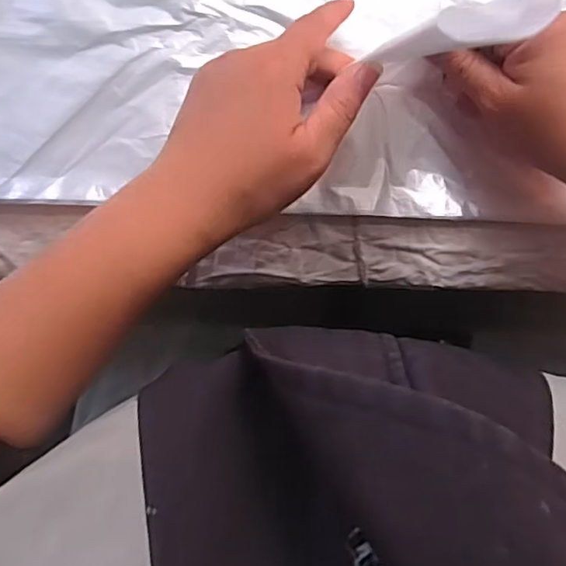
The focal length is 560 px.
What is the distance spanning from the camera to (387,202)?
0.996 feet

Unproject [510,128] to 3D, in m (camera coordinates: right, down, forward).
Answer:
(0.110, -0.075, 0.257)

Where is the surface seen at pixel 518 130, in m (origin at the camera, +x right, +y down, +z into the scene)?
(0.113, -0.074, 0.255)

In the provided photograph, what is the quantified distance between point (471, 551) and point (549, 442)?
0.375ft

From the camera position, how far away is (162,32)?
292mm

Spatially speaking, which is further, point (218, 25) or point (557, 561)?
point (218, 25)

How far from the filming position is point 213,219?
0.24 meters

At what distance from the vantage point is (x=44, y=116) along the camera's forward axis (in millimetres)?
297

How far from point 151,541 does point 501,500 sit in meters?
0.11

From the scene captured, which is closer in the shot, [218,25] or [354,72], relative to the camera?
[354,72]

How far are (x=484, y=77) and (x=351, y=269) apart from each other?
0.421 ft

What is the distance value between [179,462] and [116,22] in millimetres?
225

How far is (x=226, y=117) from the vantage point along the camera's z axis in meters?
0.24

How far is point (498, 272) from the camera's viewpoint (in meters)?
0.33

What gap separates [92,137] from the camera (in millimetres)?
300

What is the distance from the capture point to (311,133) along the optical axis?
235mm

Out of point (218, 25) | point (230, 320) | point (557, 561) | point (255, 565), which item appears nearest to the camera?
point (557, 561)

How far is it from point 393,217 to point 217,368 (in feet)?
0.44

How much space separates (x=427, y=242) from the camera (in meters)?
0.32

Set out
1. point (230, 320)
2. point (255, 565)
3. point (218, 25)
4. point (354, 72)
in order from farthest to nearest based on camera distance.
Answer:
point (230, 320), point (218, 25), point (354, 72), point (255, 565)

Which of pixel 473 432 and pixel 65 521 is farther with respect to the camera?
pixel 65 521

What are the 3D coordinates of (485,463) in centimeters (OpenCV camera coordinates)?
(4.7, 3.9, 13.8)

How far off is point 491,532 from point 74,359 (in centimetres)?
17.4
